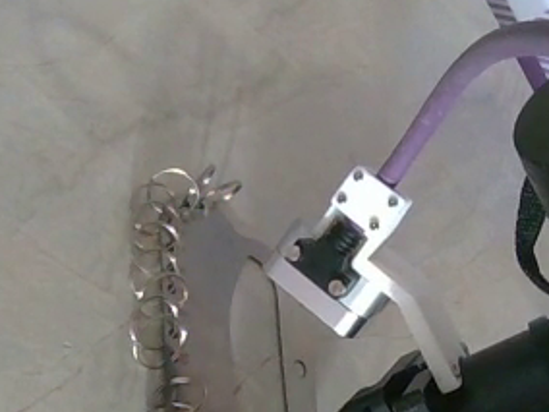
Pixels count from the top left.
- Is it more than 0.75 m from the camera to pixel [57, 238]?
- No
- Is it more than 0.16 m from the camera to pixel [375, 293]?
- Yes
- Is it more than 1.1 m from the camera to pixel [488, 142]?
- No
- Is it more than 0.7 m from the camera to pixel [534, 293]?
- No
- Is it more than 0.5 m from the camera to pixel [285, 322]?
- No
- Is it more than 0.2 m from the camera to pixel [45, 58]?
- Yes
